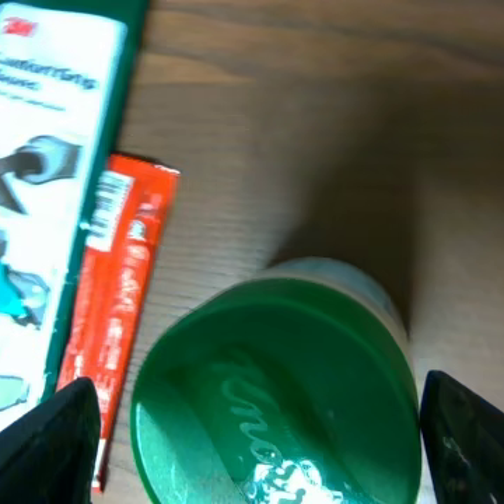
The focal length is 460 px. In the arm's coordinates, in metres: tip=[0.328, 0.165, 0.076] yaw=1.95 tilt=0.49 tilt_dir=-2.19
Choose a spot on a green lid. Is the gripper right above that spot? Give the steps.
Green lid: at (276, 398)
Where the gripper would land: (251, 416)
Gap right in the picture ≈ 0.005 m
Gap up in the picture ≈ 0.005 m
Picture right, in the arm's axes = (cos(yaw), sin(yaw)) = (cos(1.95), sin(1.95)) = (-0.370, 0.929)
Picture up, in the arm's axes = (-sin(yaw), cos(yaw)) = (-0.929, -0.370)
Move = gap right * picture right + gap up * picture up = 0.005 * (-0.370, 0.929) + 0.005 * (-0.929, -0.370) = (-0.006, 0.003) m
Goal = tip + move = (0.328, 0.165) + (-0.006, 0.003) = (0.322, 0.168) m
Distance to move = sqrt((-0.006)^2 + 0.003^2) = 0.007 m
Lined up (within 0.02 m)? 0.007 < 0.02, so yes
